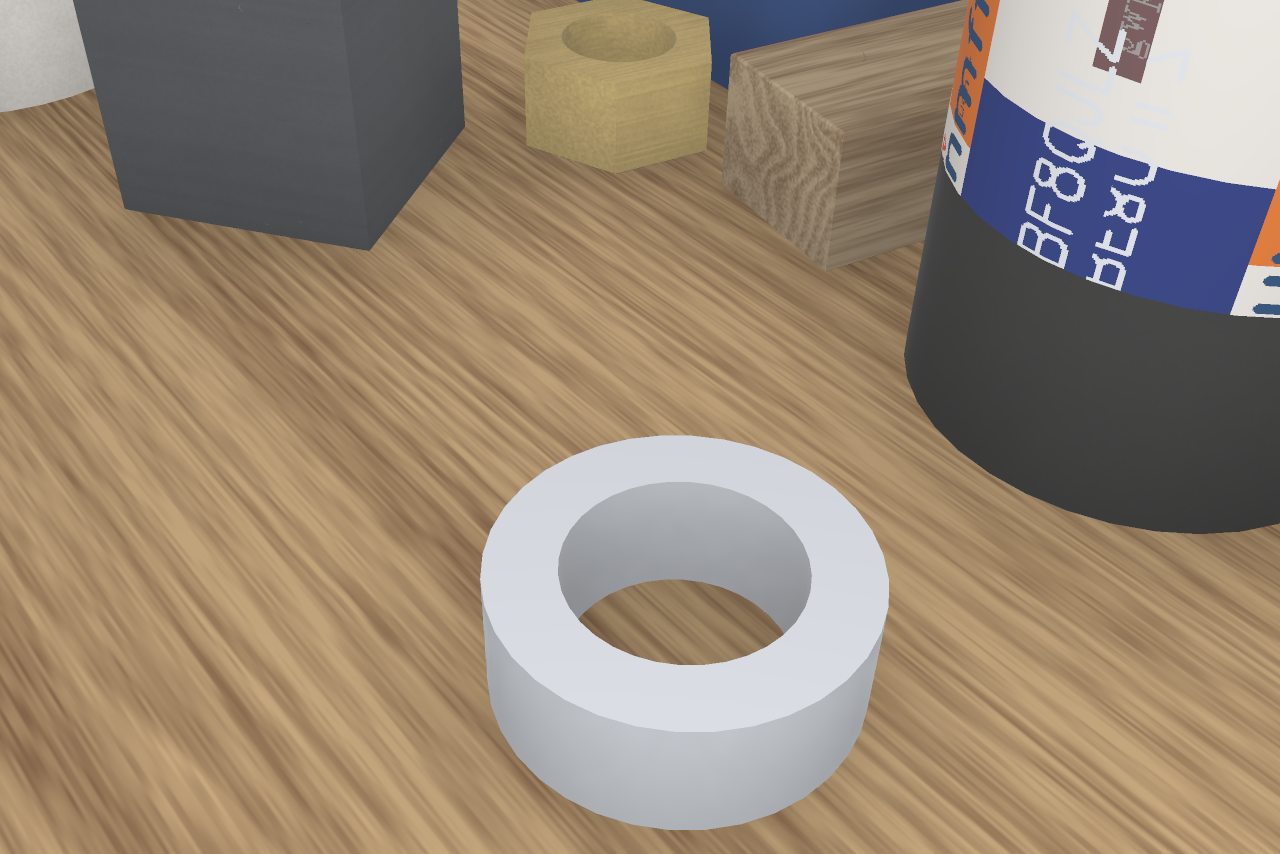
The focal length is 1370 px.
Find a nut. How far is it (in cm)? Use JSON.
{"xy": [617, 96], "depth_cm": 27.5}
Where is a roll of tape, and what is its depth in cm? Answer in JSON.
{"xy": [672, 715], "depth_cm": 15.5}
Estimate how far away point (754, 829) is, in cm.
16.6
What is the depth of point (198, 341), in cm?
23.8
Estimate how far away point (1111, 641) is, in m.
0.191
